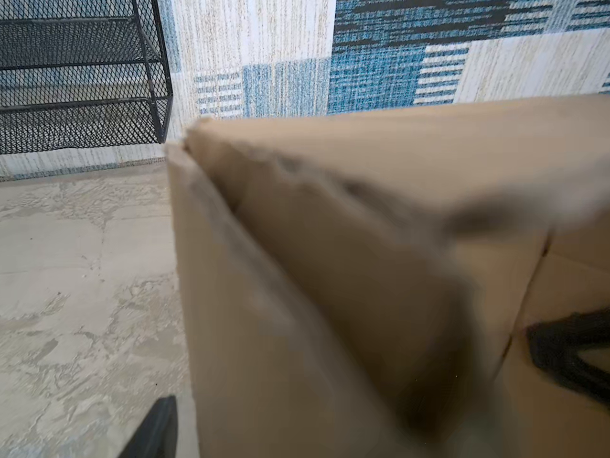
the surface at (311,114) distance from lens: 51.1 cm.
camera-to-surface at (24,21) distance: 31.3 cm.
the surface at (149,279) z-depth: 27.4 cm.
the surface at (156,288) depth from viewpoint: 26.7 cm.
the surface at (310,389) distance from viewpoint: 5.0 cm.
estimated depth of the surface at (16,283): 25.3 cm.
